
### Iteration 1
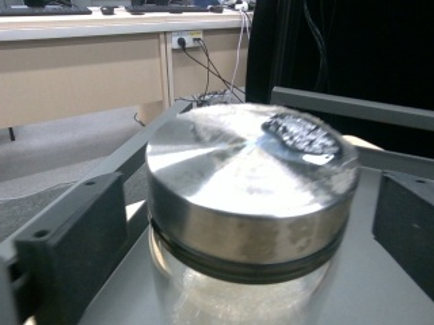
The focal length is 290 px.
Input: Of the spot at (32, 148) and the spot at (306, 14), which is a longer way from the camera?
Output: the spot at (32, 148)
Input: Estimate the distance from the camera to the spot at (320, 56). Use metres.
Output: 1.23 m
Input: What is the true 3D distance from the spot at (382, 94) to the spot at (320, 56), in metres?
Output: 0.31 m

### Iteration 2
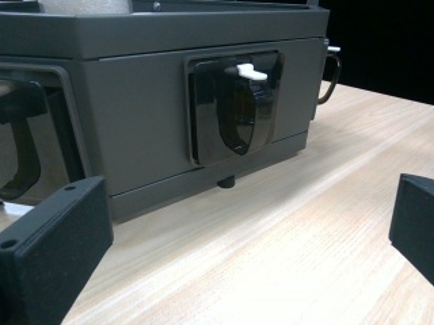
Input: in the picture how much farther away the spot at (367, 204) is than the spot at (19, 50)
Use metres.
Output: 0.08 m
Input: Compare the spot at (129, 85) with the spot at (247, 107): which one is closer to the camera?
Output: the spot at (129, 85)
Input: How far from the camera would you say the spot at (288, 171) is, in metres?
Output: 0.29 m
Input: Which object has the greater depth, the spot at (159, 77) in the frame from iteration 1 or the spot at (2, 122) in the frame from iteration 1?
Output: the spot at (159, 77) in the frame from iteration 1
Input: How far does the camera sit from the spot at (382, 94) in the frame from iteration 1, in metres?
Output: 1.07 m
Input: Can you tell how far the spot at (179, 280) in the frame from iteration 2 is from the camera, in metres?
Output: 0.18 m
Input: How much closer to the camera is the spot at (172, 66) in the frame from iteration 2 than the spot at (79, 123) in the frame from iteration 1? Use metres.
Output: 2.00 m
